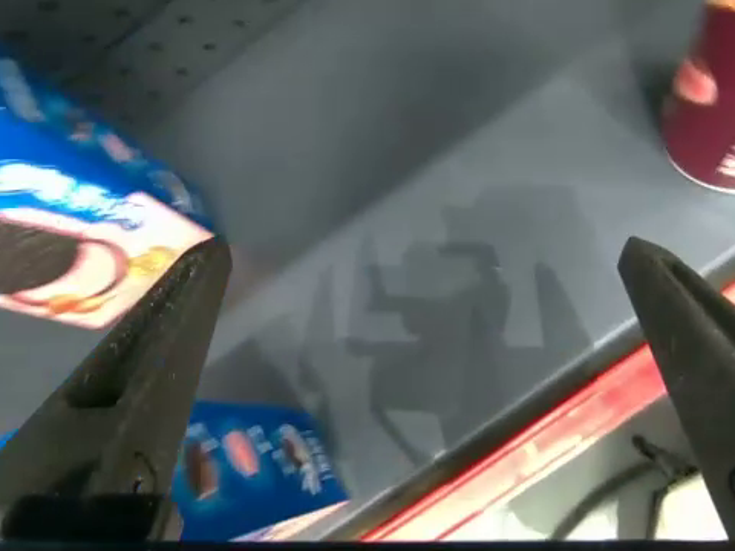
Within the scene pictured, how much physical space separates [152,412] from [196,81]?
0.328m

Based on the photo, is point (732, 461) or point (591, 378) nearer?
point (732, 461)

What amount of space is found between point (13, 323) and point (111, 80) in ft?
0.604

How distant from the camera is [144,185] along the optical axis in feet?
0.824

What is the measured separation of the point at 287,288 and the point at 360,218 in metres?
0.057

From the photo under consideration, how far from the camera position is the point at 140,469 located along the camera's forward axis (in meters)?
0.081

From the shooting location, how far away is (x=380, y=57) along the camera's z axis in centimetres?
31.0

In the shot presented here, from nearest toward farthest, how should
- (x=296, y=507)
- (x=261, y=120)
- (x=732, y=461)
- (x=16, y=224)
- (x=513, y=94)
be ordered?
(x=732, y=461)
(x=296, y=507)
(x=16, y=224)
(x=513, y=94)
(x=261, y=120)

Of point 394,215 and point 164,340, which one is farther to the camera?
point 394,215

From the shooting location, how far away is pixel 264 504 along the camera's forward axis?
170 mm

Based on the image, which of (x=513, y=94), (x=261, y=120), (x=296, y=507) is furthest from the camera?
(x=261, y=120)

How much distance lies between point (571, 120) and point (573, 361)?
4.90 inches

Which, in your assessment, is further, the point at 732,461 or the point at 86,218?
the point at 86,218

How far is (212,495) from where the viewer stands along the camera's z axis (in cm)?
15.0

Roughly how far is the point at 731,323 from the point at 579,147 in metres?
0.176

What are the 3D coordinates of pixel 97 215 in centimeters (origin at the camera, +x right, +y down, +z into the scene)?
(-12.7, -2.8, 24.0)

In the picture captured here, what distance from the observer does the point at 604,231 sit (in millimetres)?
233

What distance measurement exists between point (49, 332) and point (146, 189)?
0.163 metres

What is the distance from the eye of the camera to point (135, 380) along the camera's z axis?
0.086 meters

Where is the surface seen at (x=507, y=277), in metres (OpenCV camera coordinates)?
(0.069, 0.001, 0.242)

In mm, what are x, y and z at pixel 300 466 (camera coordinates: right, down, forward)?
(-27, 79, 207)

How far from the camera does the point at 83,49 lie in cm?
31.4

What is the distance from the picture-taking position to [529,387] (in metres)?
0.224
